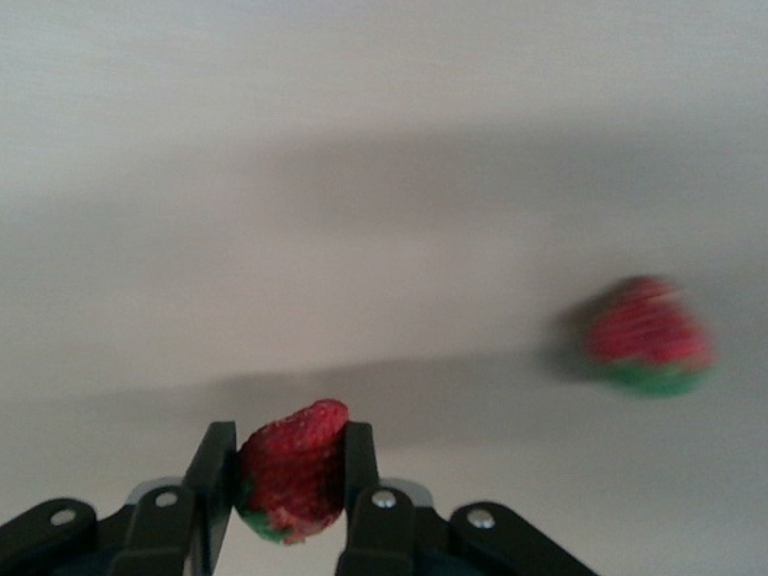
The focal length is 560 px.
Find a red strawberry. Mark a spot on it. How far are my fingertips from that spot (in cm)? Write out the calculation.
Where the fingertips would meet: pixel (292, 456), depth ~ 16.4 cm
Red strawberry: pixel (293, 472), depth ~ 14.1 cm
Ahead = object depth - fingertip depth = 14.1 - 16.4 = -2.3 cm
Right of the fingertips ~ 0.2 cm
Down from the fingertips ~ -0.4 cm
Straight-line distance = sqrt(ahead**2 + right**2 + down**2) = sqrt((-2.3)**2 + 0.2**2 + (-0.4)**2) = 2.3 cm
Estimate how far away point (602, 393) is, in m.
0.194
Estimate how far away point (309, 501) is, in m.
0.140
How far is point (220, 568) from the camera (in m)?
0.218
